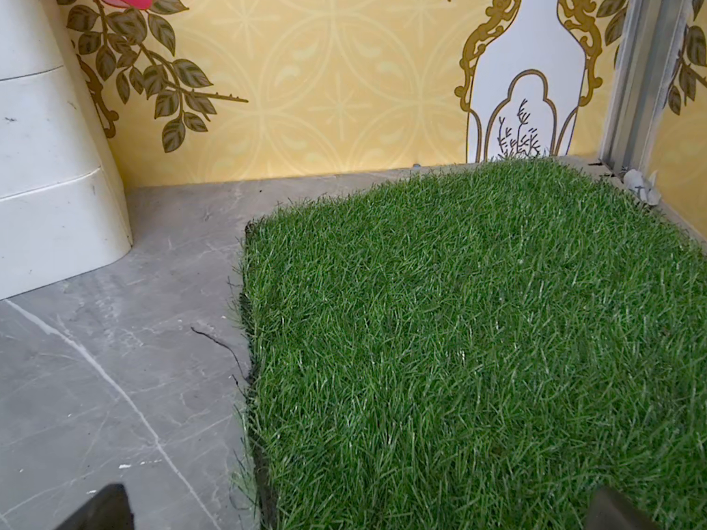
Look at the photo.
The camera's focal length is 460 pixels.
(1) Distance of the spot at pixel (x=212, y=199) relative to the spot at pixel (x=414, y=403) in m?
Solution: roughly 0.347 m
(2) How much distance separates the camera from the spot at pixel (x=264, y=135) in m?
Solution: Approximately 0.525 m.
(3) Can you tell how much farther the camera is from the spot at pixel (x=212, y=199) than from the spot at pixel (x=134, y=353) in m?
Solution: by 0.188 m
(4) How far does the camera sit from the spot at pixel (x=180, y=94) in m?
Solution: That's 0.493 m.
